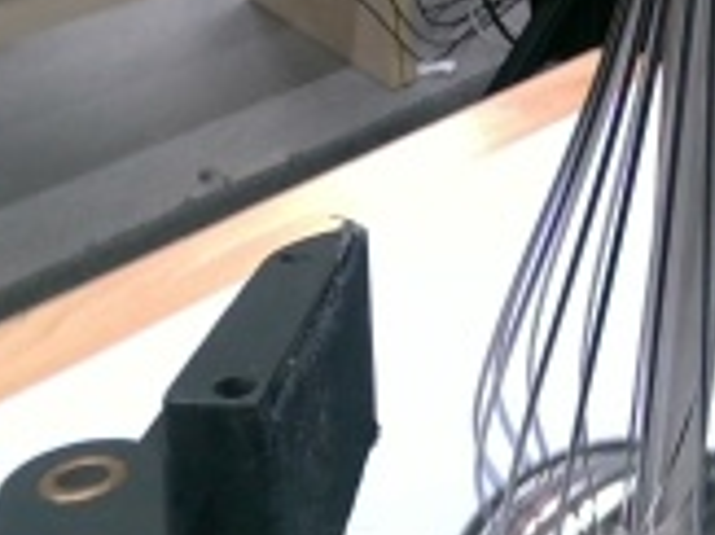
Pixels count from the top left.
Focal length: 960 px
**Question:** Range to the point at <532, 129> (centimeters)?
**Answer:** Approximately 57.5 centimeters

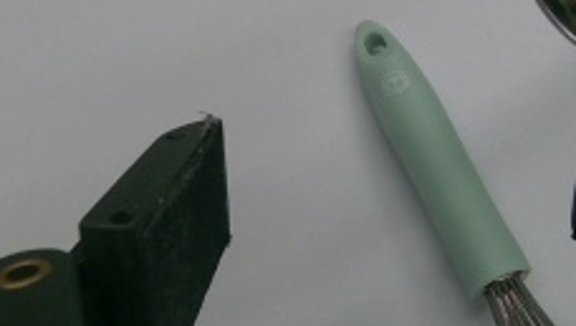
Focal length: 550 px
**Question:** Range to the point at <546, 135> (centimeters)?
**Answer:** Approximately 22.1 centimeters

